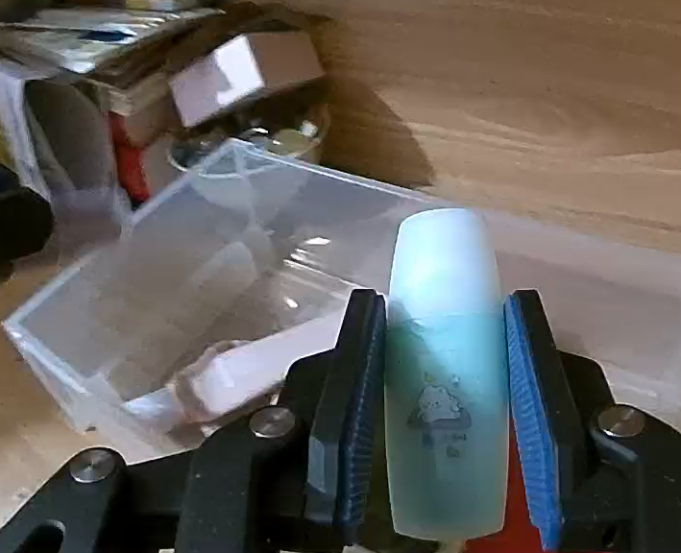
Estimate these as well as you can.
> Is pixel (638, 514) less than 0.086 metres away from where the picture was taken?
yes
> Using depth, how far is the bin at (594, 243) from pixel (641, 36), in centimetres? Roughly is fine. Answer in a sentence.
The direct distance between the bin at (594, 243) and pixel (641, 36) works out to 13 centimetres.
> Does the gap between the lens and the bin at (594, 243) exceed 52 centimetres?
no
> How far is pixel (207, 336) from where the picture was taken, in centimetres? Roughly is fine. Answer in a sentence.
Seen from the camera, pixel (207, 336) lies at a depth of 32 centimetres.
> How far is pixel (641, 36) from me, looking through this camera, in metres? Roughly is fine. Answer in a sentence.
Relative to the camera, pixel (641, 36) sits at a depth of 0.27 metres.
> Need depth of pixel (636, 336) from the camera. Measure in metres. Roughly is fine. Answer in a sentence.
The distance from the camera to pixel (636, 336) is 0.25 metres.
